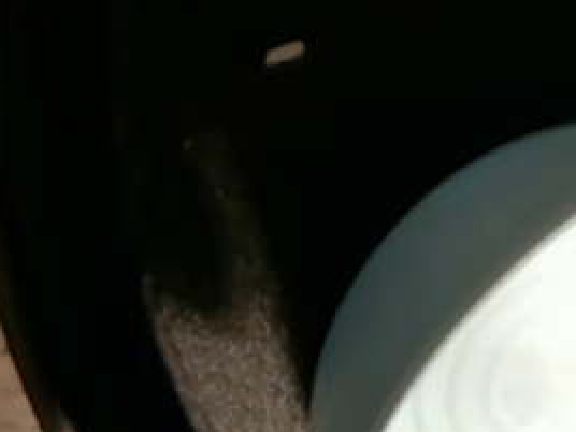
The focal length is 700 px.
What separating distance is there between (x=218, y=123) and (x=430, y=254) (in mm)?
37

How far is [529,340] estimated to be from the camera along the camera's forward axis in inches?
4.93

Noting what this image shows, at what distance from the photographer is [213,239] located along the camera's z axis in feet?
0.367

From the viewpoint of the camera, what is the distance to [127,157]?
10.5 cm

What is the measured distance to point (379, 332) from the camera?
9.6 cm

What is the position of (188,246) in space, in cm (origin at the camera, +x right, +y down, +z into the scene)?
(-1.5, 0.5, 11.1)

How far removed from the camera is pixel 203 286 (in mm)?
114

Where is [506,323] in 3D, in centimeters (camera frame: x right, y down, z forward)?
(4.0, 1.9, 12.3)

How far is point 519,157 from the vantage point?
10.8cm

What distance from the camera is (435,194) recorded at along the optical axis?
0.115 meters

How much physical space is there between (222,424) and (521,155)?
0.068 metres

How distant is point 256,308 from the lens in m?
0.117

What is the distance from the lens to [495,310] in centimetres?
12.1

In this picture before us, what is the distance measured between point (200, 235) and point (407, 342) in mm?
41

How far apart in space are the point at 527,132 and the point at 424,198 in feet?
0.069

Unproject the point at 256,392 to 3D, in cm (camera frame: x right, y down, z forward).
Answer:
(-0.5, 3.1, 12.2)

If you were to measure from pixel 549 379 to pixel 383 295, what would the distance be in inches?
1.95
